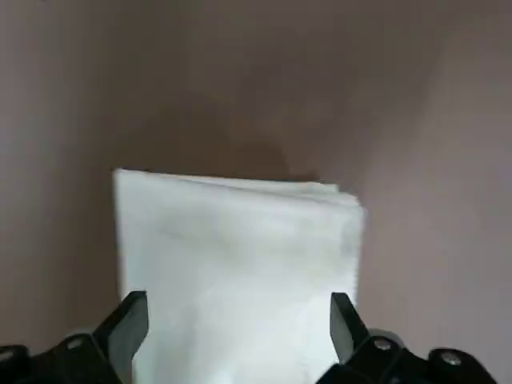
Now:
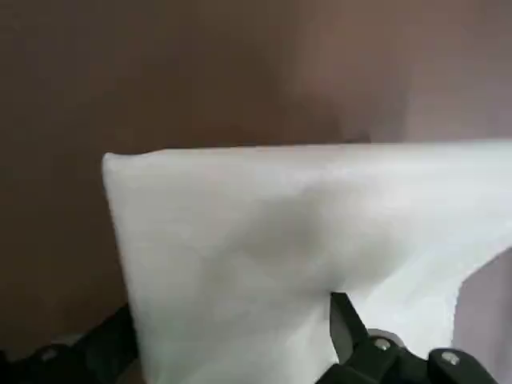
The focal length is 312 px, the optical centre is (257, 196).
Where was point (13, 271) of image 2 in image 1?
[79, 215]
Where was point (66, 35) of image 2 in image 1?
[111, 116]
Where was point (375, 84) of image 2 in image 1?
[323, 138]
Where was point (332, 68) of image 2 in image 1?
[279, 128]
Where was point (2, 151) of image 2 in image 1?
[80, 165]
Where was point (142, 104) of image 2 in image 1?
[143, 147]
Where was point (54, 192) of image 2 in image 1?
[98, 184]
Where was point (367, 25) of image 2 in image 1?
[316, 97]
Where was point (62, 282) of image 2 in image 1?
[97, 226]
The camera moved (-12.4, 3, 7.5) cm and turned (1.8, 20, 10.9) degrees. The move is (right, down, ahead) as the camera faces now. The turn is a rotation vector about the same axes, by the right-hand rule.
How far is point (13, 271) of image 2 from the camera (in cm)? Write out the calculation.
In image 1: (79, 215)
Lens distortion: small
With the camera's turn undone = (79, 215) rotated by (-1.8, -20, -10.9) degrees = (-100, 291)
Shift in x = -100 - 13 = -113 px
Pixels from centre = -100 - 257 = -357 px
Depth = (focal length × move right - pixels from centre × move ahead) / shift = (312 × (-12.4) - (-357) × 7.5) / (-113) = (-3868.8 - (-2677.5)) / (-113) = -1191.3 / (-113) = 10.5 cm
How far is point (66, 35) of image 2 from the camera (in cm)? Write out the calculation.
In image 1: (111, 116)
Lens distortion: small
With the camera's turn undone = (111, 116) rotated by (-1.8, -20, -10.9) degrees = (-71, 154)
Shift in x = -71 - 66 = -137 px
Pixels from centre = -71 - 257 = -328 px
Depth = (focal length × move right - pixels from centre × move ahead) / shift = (312 × (-12.4) - (-328) × 7.5) / (-137) = (-3868.8 - (-2460)) / (-137) = -1408.8 / (-137) = 10.3 cm
